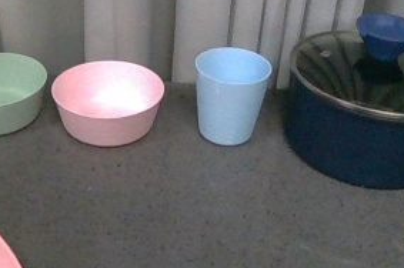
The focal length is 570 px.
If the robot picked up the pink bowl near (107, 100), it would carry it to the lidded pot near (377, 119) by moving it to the right in the frame.
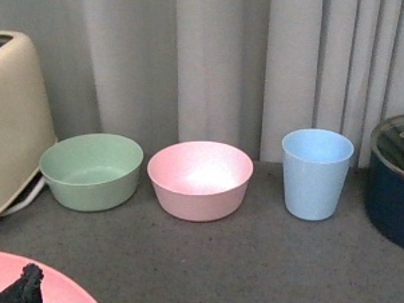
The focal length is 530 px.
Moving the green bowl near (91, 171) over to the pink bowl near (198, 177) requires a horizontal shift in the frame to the right.
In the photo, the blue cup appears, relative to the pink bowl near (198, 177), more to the right.
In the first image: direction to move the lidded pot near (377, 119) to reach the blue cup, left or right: left
